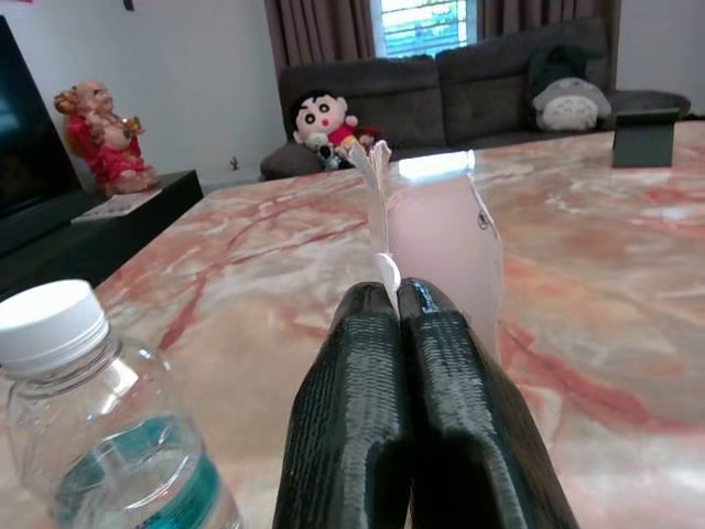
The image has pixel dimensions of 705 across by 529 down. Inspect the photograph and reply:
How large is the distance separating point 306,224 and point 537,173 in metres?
0.316

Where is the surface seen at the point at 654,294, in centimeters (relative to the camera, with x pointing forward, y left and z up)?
(31.3, -21.1, -2.2)

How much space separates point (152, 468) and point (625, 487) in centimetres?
19.2

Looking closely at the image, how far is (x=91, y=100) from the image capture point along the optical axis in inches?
62.47

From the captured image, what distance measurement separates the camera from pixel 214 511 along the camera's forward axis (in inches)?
6.57

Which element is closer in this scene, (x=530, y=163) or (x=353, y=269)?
(x=353, y=269)

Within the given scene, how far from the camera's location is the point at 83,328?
0.427ft

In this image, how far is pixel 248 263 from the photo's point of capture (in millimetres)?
485

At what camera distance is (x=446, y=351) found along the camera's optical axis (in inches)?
2.55

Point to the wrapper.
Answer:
(440, 248)

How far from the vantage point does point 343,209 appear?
1.961 ft

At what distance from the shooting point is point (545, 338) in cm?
28.8

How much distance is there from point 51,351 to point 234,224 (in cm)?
51.0

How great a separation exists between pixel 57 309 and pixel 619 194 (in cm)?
52.9

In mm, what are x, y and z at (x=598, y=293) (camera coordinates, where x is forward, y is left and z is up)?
(325, -178, -22)

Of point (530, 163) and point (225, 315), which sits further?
point (530, 163)

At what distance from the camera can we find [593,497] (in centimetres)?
19.0

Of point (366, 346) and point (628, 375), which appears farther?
point (628, 375)
